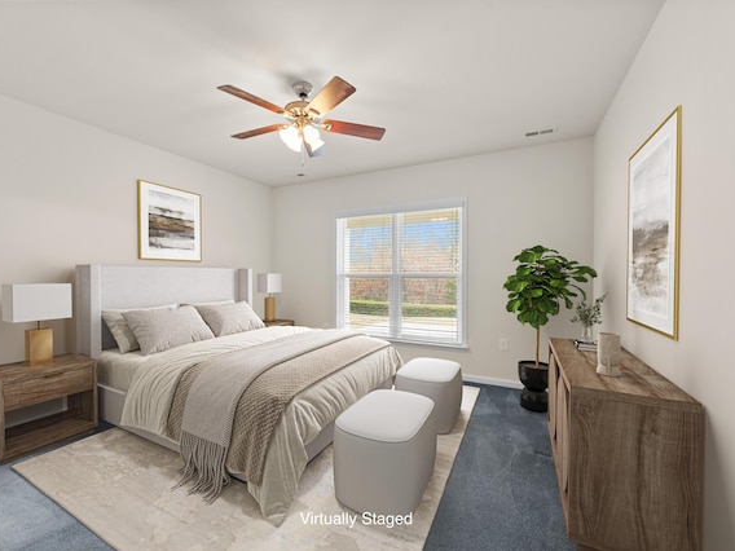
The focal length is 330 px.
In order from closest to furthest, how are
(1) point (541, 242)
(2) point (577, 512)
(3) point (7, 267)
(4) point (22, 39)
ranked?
(2) point (577, 512)
(4) point (22, 39)
(3) point (7, 267)
(1) point (541, 242)

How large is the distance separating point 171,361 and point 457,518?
2.13m

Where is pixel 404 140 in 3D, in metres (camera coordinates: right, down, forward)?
(0.37, -1.41, 3.46)

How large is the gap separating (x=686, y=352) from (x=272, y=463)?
2028 mm

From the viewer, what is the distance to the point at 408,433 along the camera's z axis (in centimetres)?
170

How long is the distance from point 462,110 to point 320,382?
8.14 feet

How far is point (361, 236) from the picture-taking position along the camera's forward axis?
468cm

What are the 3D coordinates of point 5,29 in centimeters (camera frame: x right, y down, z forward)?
(-206, -140, 180)

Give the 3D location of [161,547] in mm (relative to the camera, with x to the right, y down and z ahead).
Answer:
(-967, 1271, 1506)

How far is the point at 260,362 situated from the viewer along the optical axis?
222 cm

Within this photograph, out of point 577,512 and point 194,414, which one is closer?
point 577,512

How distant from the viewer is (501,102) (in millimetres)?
2718

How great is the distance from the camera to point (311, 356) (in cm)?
248

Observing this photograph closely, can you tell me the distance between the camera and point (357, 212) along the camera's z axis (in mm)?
4619

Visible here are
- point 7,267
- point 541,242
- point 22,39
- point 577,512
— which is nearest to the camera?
point 577,512

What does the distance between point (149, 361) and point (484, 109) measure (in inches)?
133

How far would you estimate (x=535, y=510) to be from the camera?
1.84m

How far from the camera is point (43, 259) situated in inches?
107

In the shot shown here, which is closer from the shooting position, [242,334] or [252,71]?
[252,71]

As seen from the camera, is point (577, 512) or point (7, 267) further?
point (7, 267)

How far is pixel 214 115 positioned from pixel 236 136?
0.55 m

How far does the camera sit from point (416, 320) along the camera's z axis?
434 centimetres

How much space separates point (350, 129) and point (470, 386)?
9.91 ft
